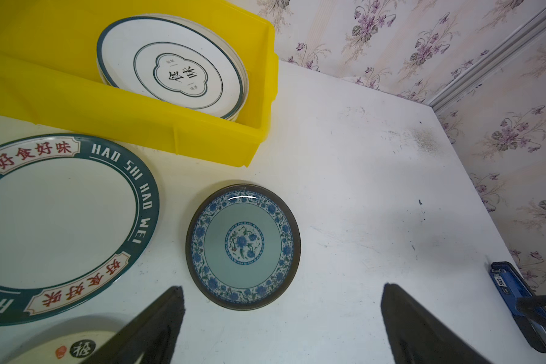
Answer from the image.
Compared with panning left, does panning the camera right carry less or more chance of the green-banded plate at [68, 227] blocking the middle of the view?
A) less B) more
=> A
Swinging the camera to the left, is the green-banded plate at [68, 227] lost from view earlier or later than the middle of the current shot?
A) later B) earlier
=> A
